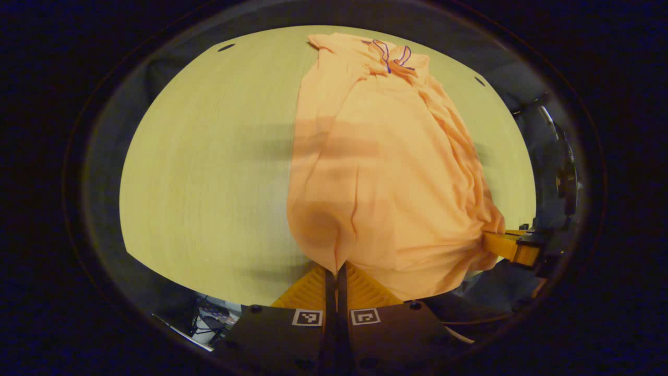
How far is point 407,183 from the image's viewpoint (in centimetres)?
15.1
